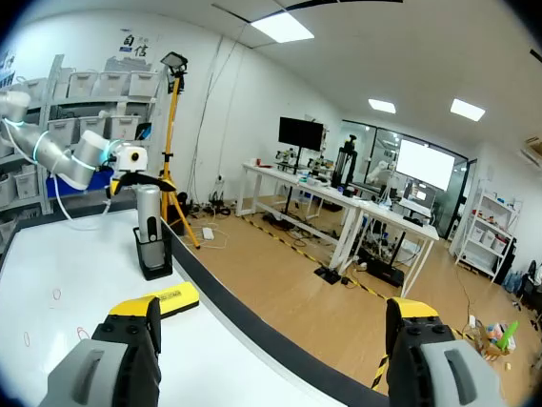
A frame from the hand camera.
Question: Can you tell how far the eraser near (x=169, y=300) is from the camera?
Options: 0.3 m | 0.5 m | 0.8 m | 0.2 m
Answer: 0.3 m

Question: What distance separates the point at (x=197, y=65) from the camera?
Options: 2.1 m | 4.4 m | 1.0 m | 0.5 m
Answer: 2.1 m

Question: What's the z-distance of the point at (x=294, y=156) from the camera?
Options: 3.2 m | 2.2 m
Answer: 3.2 m

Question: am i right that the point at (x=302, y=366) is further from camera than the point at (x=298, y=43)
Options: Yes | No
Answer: No

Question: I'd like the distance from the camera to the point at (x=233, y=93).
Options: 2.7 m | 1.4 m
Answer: 2.7 m

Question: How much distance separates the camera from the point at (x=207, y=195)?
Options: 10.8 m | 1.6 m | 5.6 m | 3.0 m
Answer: 3.0 m

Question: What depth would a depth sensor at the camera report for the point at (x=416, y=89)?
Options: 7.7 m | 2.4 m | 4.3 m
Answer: 2.4 m

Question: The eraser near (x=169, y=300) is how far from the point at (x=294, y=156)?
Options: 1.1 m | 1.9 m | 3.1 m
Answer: 3.1 m

